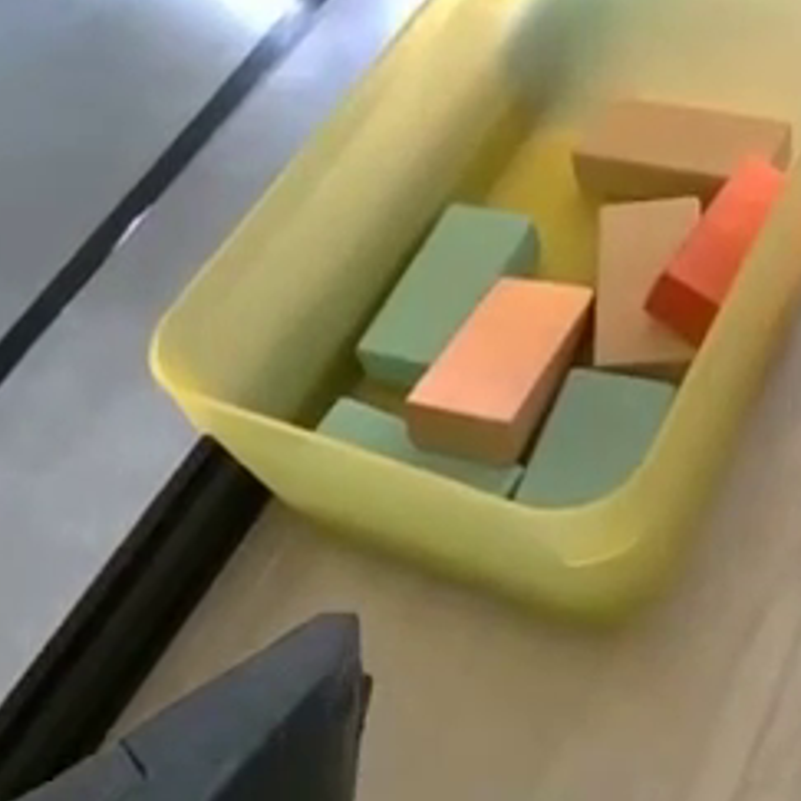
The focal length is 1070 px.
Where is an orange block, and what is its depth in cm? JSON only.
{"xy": [486, 390], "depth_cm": 26.9}
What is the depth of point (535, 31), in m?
0.33
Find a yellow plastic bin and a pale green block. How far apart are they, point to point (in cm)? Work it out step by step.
Yellow plastic bin: pixel (581, 14), depth: about 32.4 cm
Pale green block: pixel (479, 248), depth: about 31.5 cm
Gap across the image: about 8.0 cm
Depth gap = 32.4 - 31.5 = 0.9 cm
Straight-line distance = sqrt(gap across the image^2 + depth gap^2) = sqrt(8.0^2 + 0.9^2) = 8.1 cm
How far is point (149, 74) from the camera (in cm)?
208.3
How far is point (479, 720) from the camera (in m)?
0.25
